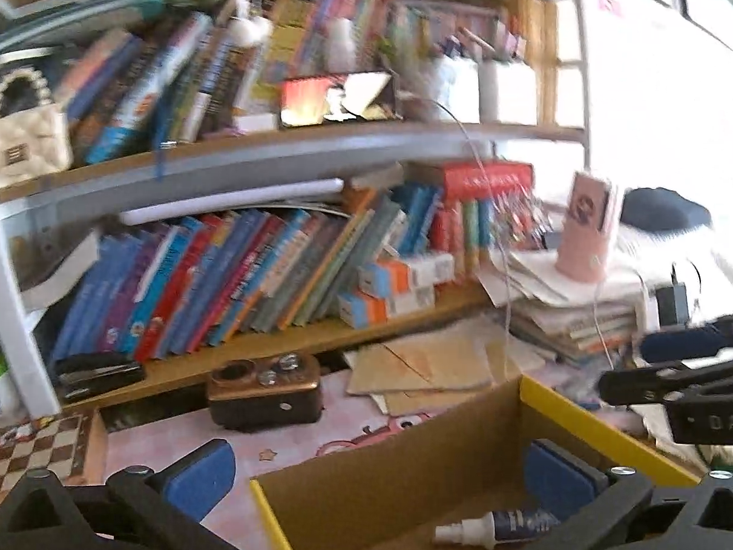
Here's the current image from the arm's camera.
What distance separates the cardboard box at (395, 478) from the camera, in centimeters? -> It's about 33.2 cm away.
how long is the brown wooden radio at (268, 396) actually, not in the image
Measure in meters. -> Somewhere around 0.133 m.
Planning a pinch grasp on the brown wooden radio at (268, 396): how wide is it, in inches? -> 3.3 in, roughly.
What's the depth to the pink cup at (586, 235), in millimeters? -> That's 614 mm.
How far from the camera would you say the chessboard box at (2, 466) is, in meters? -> The depth is 0.368 m.
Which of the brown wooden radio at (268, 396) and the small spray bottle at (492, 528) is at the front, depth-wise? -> The small spray bottle is closer.
